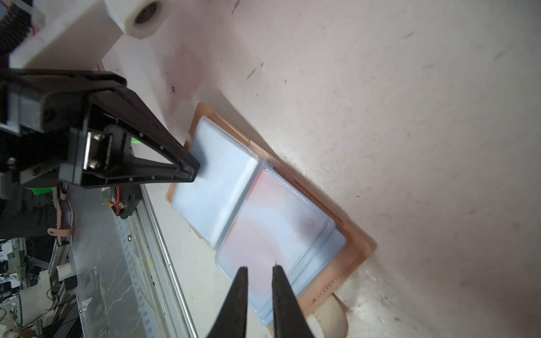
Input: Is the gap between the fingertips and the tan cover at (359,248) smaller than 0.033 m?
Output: No.
